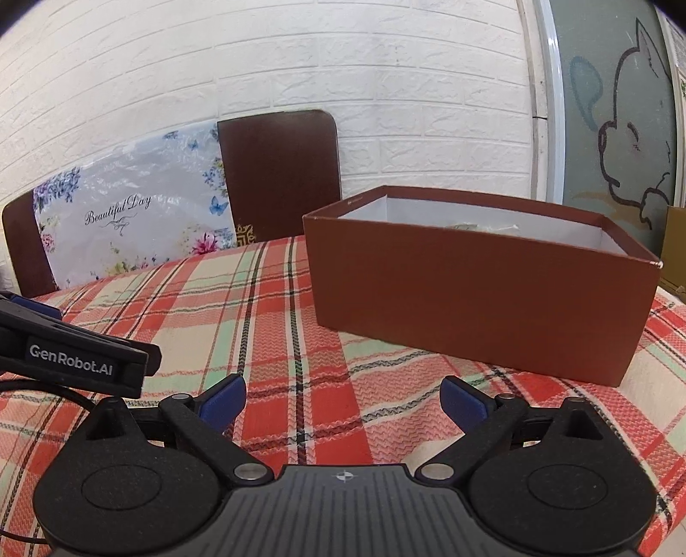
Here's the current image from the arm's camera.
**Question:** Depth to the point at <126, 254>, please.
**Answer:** 47.6 cm

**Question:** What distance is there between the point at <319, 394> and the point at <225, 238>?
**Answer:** 39.8 cm

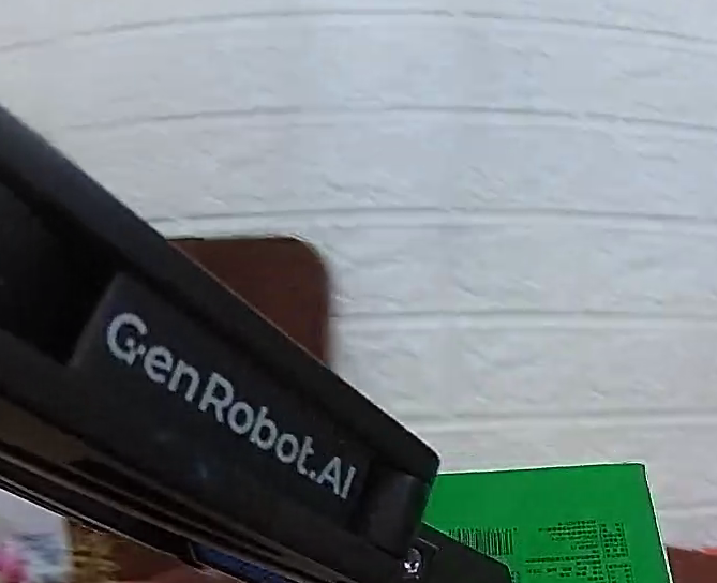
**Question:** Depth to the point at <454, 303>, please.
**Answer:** 57.1 cm

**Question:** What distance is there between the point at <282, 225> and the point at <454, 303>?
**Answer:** 13.7 cm

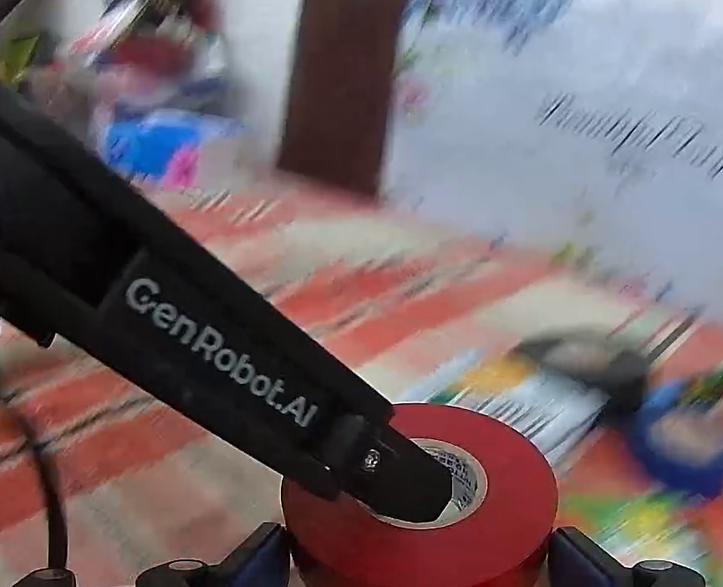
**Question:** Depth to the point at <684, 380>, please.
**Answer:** 32.1 cm

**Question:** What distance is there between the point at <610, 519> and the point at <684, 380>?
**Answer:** 16.4 cm

